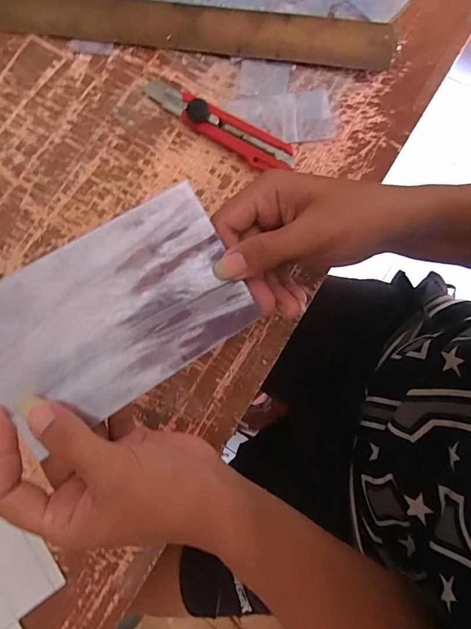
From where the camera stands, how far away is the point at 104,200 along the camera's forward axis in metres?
0.355

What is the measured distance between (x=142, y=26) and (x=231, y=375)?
1.186 feet

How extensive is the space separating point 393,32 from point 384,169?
142mm

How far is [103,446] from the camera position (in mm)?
215

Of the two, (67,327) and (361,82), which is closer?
(67,327)

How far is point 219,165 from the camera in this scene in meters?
0.363

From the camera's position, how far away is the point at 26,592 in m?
0.295

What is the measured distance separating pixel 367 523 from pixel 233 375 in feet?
0.776

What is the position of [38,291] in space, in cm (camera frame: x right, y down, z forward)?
(-12.2, -1.4, 22.9)

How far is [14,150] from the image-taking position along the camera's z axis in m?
0.362

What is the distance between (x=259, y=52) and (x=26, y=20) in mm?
246

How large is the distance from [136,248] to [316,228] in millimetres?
117

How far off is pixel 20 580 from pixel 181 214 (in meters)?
0.311

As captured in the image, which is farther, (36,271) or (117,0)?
(117,0)

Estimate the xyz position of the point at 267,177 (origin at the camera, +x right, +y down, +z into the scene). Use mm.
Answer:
(21, -94, 257)

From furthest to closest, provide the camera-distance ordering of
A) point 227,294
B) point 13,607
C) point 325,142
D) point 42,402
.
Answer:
1. point 325,142
2. point 13,607
3. point 227,294
4. point 42,402

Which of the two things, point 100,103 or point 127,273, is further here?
point 100,103

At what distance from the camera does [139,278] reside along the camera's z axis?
0.246 meters

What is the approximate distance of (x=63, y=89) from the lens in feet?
1.231

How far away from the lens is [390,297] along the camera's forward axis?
516 mm

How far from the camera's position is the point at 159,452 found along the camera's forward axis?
0.761ft

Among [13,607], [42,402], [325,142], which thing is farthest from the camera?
[325,142]

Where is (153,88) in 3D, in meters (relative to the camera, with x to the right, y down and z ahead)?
(-0.083, -0.228, 0.374)
